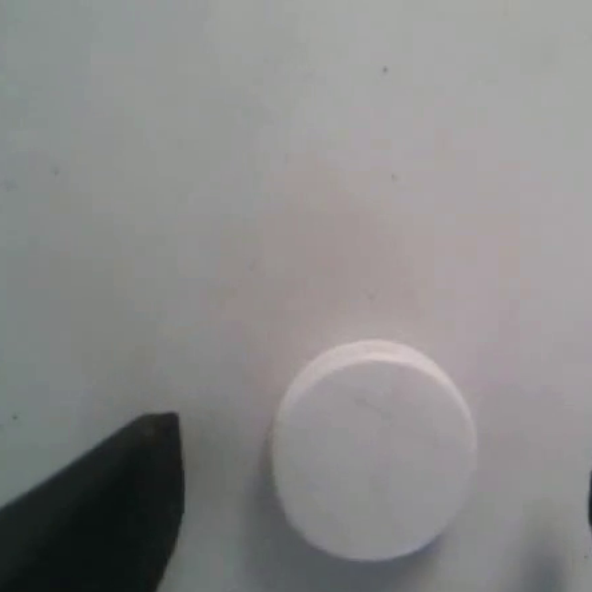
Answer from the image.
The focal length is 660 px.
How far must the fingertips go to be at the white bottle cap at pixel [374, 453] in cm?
0.6
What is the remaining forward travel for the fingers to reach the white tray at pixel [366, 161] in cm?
2.8
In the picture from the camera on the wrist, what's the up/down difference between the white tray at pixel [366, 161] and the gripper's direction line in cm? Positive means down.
-5.1
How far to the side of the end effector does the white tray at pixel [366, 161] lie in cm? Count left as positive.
+0.6
